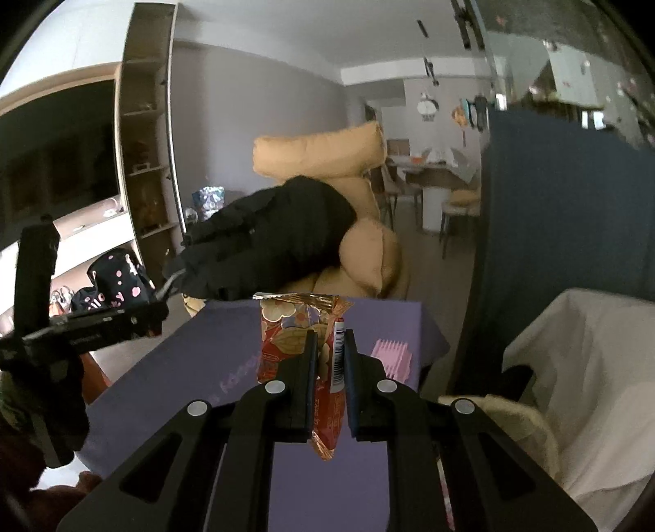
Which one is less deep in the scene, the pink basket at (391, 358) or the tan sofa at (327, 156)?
pink basket
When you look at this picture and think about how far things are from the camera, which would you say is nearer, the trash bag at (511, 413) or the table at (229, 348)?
trash bag
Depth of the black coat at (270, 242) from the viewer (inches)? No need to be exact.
30
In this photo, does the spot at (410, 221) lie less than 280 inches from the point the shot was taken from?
yes
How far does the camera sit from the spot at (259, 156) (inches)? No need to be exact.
44
